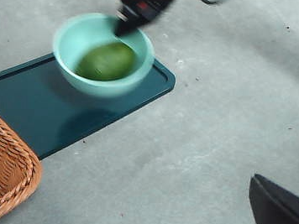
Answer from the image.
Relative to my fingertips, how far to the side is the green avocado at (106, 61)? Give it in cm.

2.1 centimeters left

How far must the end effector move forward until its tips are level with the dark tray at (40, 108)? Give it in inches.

about 14.6 inches

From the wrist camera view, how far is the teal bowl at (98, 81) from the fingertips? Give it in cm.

about 37.7 centimeters

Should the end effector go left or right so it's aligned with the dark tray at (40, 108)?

left

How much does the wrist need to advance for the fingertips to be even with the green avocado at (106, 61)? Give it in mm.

about 384 millimeters

